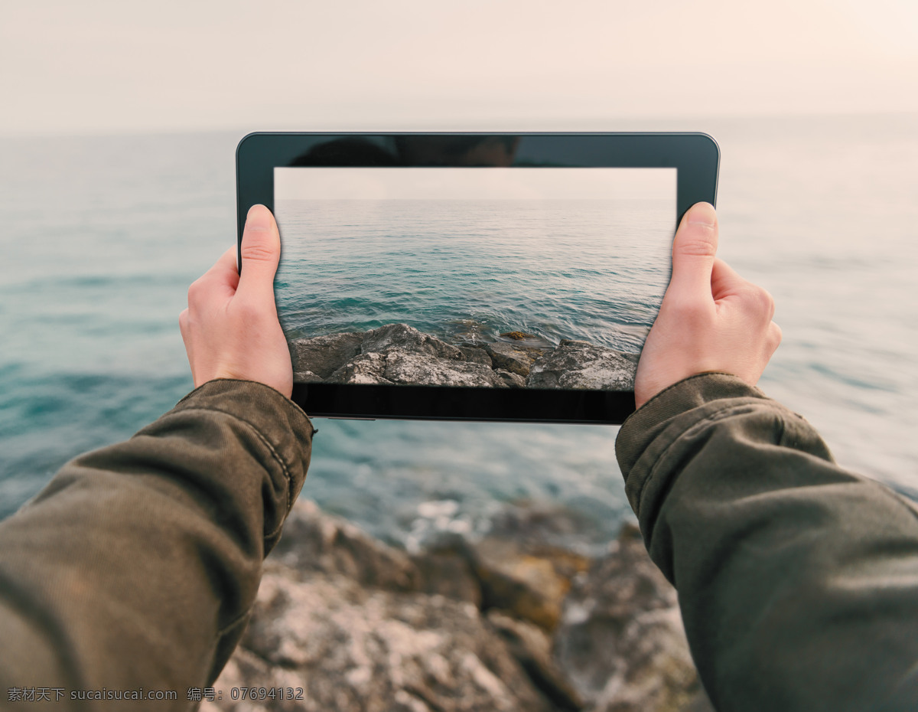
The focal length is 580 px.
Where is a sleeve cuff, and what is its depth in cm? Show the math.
Location: (668, 421)
Edge pixels: (619, 461), (740, 378)
Apparent size = √((740 - 619)² + (461 - 378)²) = 147 px
Physical size ≈ 6.8 cm
Depth = focal length · physical size / apparent size = 580 · 6.8 / 147 = 26.8 cm
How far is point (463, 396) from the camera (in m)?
0.34
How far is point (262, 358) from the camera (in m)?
0.32
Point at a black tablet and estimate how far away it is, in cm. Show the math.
Location: (471, 266)
Edge pixels: (239, 240), (669, 258)
Apparent size = √((669 - 239)² + (258 - 240)²) = 430 px
Physical size ≈ 25.0 cm
Depth = focal length · physical size / apparent size = 580 · 25.0 / 430 = 33.7 cm
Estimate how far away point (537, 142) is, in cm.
32.4
